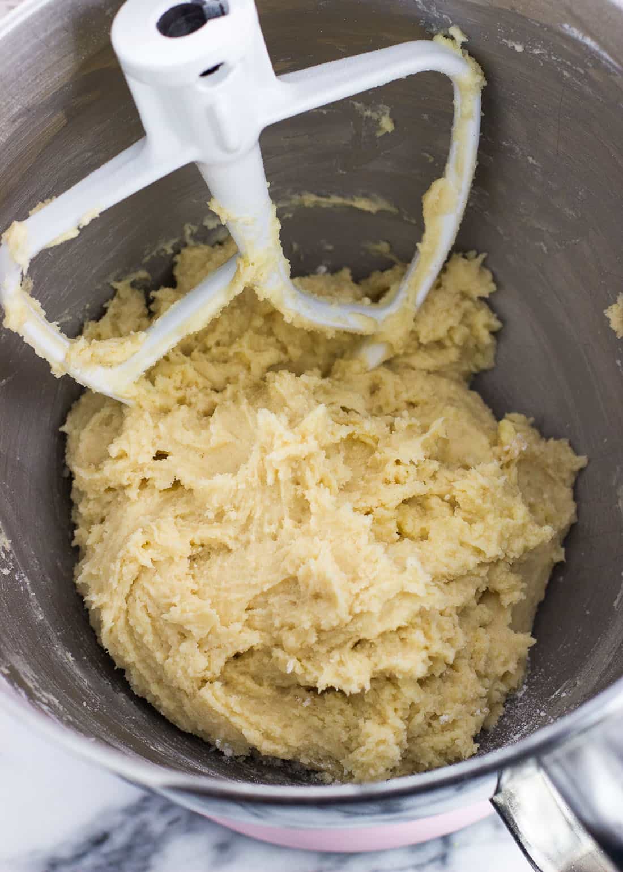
Q: From where this photo was taken, how far away is the pink stand mixer base? Roughly is fine. Tell me briefly.
A: The depth of the pink stand mixer base is 53 cm.
